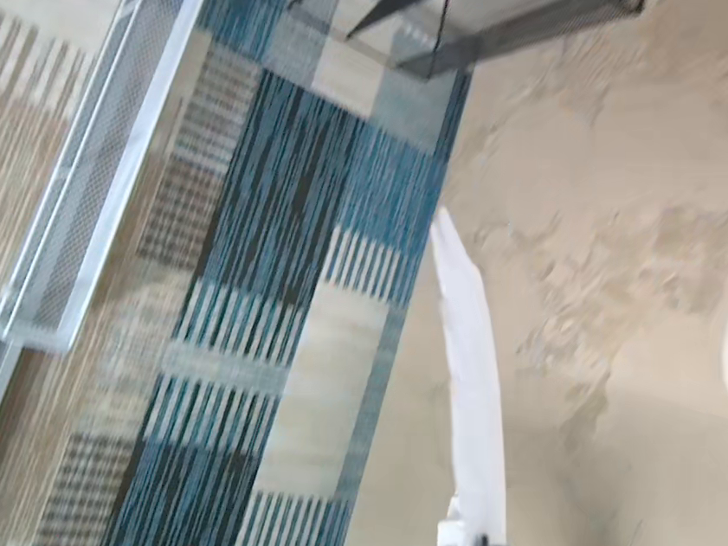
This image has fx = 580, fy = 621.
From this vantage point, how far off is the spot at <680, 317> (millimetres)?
About 416 mm
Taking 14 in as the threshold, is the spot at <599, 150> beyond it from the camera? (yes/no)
Yes
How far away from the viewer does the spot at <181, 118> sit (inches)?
About 28.5 in
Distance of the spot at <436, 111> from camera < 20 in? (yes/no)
No
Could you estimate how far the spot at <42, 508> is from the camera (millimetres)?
About 695 mm
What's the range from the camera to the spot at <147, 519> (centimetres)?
About 73.7 cm
